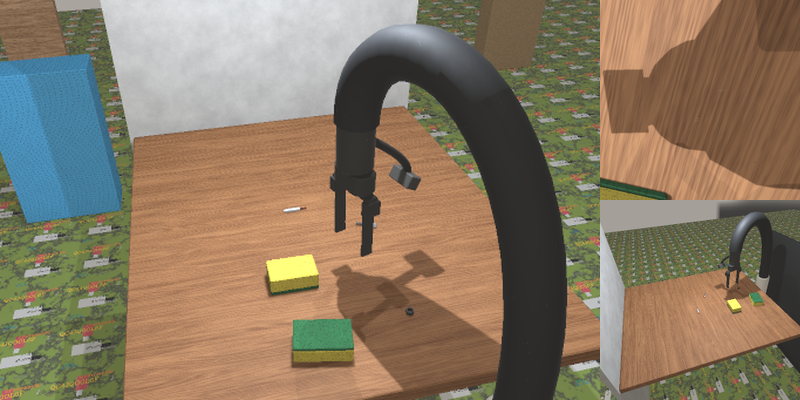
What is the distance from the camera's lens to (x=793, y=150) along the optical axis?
215 mm

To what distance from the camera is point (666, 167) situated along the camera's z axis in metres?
0.219

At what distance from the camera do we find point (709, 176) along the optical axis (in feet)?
0.730

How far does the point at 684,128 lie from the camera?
8.19 inches

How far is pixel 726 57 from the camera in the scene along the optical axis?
0.190 metres
